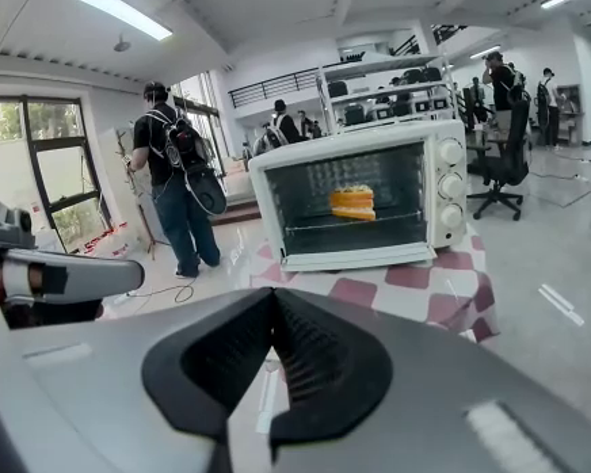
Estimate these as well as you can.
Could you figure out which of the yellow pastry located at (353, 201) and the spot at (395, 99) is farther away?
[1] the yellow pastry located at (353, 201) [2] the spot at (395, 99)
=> [2] the spot at (395, 99)
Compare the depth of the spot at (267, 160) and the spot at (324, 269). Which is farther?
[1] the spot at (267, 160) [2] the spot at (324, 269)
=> [2] the spot at (324, 269)
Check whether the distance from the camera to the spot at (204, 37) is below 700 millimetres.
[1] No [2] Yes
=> [1] No
